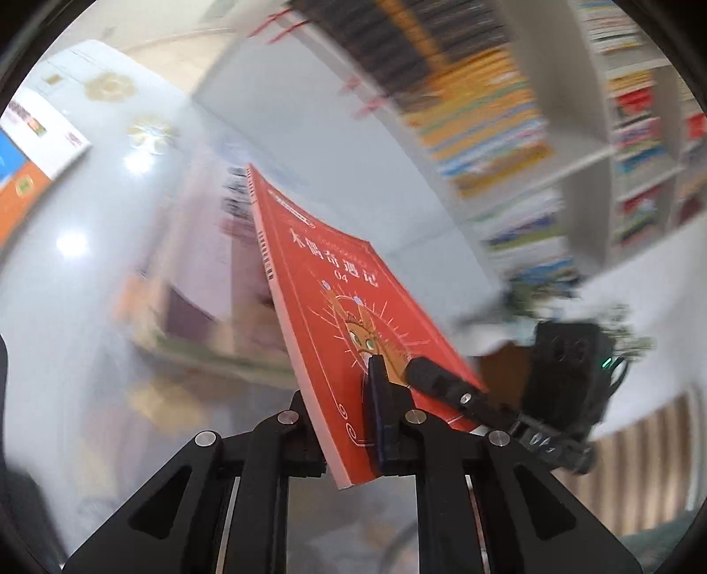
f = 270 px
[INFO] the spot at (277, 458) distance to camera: 2.4 inches
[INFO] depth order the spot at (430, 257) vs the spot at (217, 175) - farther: the spot at (430, 257)
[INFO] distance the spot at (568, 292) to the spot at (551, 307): 3.1 inches
